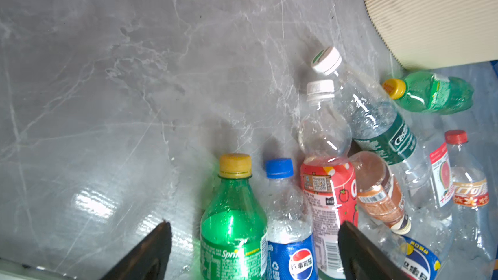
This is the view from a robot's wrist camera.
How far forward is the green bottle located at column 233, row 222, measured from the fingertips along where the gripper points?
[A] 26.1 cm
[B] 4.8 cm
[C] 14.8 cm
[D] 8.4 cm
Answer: [B] 4.8 cm
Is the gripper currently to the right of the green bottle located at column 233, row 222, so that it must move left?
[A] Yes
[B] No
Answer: [A] Yes
